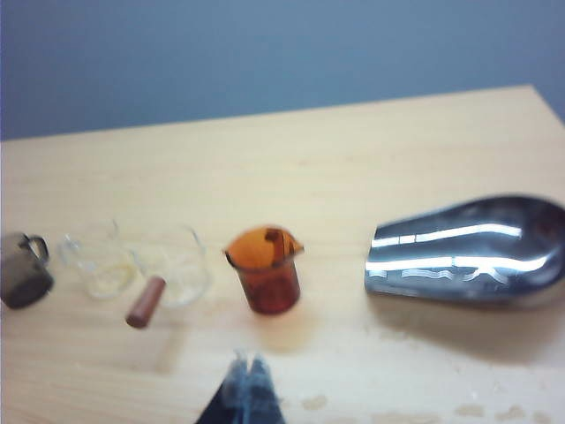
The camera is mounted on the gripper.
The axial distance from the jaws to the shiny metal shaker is nine inches.
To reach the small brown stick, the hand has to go left.
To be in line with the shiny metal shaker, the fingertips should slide six inches to the right.
